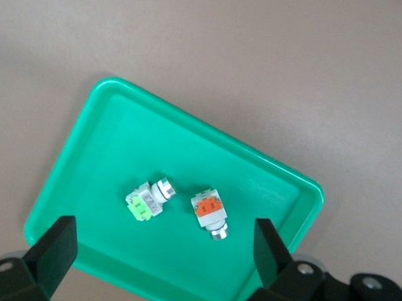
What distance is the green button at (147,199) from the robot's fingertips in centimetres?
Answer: About 22.3 centimetres.
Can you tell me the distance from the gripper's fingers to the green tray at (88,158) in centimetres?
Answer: Around 26.4 centimetres, I'd say.
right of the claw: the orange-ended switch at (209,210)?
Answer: yes
